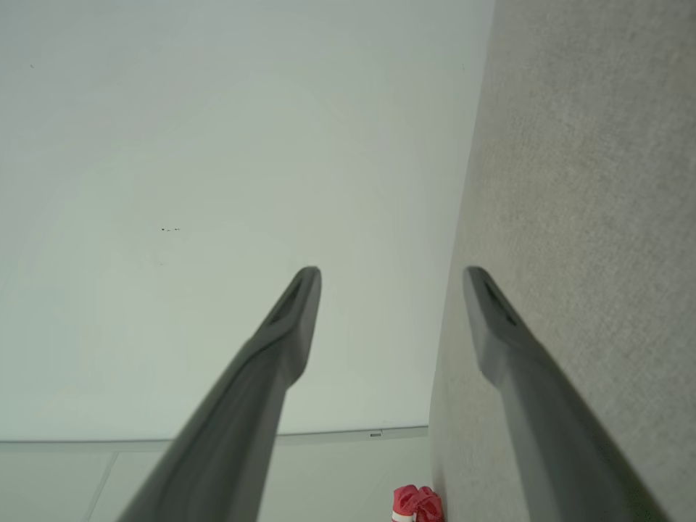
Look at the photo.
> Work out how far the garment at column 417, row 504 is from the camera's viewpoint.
Roughly 49.0 cm.
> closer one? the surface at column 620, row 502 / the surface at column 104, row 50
The surface at column 620, row 502.
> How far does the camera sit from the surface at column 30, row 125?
Roughly 62.9 cm.
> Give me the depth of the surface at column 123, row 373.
Roughly 102.4 cm.
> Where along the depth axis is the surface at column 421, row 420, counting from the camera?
Roughly 111.6 cm.
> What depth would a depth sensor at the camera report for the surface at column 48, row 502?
Roughly 100.1 cm.
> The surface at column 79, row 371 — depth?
Roughly 102.7 cm.
